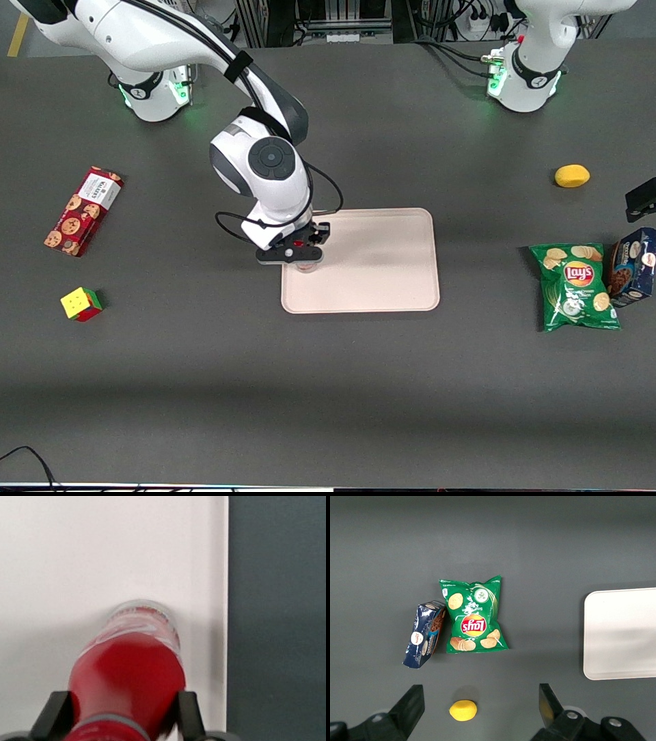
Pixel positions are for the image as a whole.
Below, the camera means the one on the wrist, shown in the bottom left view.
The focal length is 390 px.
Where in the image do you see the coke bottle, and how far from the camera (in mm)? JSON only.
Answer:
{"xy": [126, 680], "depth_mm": 154}

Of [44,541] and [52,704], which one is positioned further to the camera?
[44,541]

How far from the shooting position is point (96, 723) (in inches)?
4.78

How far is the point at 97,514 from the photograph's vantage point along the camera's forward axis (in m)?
0.269

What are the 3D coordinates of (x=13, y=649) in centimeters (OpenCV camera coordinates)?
(-11.0, 2.3, 28.7)

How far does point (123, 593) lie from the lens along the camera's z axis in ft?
0.922

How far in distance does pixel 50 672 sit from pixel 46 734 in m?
0.173

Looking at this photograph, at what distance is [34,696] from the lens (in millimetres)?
295

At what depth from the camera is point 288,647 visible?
29.6 centimetres

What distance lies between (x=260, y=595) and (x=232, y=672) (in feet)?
0.197

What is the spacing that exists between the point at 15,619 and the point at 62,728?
0.163 m

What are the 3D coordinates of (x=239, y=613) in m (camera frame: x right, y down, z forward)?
(0.055, -0.004, 0.290)

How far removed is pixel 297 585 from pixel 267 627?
0.037 meters

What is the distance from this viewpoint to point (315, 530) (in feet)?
0.914

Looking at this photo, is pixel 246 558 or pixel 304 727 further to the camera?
pixel 304 727

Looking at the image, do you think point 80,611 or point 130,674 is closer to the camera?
point 130,674

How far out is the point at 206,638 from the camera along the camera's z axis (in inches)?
11.39

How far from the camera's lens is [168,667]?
0.170m
